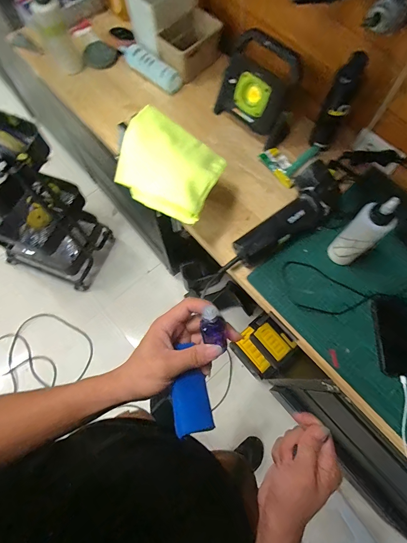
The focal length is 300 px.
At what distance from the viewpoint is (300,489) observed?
33.5cm

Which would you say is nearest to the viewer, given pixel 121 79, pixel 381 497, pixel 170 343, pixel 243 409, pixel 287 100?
pixel 170 343

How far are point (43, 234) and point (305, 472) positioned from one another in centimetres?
140.6

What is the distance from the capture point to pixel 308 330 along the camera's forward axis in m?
0.632

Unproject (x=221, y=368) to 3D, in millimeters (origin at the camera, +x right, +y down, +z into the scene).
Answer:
(84, 451, 1387)

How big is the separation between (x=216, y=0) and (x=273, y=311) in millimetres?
851

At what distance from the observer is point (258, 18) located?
0.810 metres

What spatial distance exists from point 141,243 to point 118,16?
35.52 inches

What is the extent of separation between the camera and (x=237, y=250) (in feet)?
2.142

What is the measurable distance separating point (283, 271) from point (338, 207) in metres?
0.215

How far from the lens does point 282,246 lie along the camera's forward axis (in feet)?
2.202

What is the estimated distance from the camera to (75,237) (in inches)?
55.72

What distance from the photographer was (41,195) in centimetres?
124.6

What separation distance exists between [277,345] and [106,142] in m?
0.936

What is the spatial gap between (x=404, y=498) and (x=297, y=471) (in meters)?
0.957

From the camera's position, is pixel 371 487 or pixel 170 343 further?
pixel 371 487

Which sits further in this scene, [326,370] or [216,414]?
[216,414]

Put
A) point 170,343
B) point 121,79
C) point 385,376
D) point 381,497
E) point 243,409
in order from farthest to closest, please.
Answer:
point 243,409 > point 381,497 > point 121,79 > point 385,376 > point 170,343

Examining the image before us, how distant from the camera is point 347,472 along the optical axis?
1.053 meters

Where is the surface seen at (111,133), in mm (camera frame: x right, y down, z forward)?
(-278, -416, 906)

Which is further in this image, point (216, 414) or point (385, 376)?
point (216, 414)

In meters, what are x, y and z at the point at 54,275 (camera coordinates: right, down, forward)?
(-0.770, 0.020, 1.551)

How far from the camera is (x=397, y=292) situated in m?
0.626
